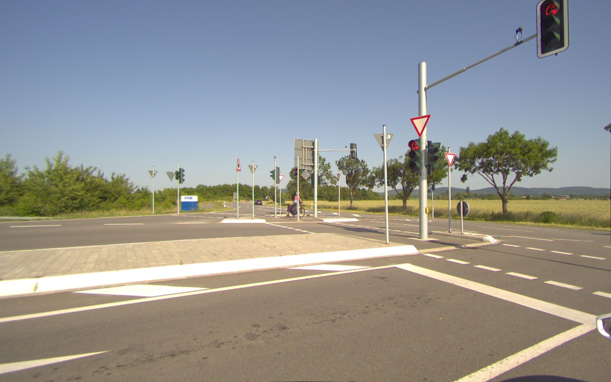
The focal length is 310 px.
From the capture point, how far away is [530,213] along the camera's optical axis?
30978 mm

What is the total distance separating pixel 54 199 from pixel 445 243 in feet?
99.7

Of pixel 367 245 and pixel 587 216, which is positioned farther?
pixel 587 216

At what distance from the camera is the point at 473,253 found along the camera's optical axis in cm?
792

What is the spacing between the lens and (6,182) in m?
26.4

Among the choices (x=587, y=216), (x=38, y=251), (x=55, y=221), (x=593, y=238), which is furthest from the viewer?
(x=587, y=216)

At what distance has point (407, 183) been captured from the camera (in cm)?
4556

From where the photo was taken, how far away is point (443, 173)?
143ft

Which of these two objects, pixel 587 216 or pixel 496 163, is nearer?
pixel 587 216

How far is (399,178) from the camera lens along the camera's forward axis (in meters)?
47.8

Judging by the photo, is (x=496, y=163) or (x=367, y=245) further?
(x=496, y=163)

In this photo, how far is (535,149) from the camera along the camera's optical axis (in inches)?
1245

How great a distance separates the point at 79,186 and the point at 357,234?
3108 cm

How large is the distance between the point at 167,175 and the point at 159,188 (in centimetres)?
3056

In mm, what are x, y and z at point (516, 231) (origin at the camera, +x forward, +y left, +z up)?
(13941, -9267, -1643)

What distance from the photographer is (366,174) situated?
51.6 metres

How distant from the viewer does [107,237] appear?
9434mm

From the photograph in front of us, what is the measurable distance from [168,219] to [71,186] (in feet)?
57.1

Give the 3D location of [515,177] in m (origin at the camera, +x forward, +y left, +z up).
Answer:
(35.94, -23.79, 1.74)

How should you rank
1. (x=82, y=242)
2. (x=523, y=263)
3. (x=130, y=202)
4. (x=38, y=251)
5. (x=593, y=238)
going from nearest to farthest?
(x=38, y=251) → (x=523, y=263) → (x=82, y=242) → (x=593, y=238) → (x=130, y=202)

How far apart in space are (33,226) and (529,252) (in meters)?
16.0

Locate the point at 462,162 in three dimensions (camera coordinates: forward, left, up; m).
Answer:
(33.92, -16.74, 3.20)

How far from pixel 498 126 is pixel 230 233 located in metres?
32.6
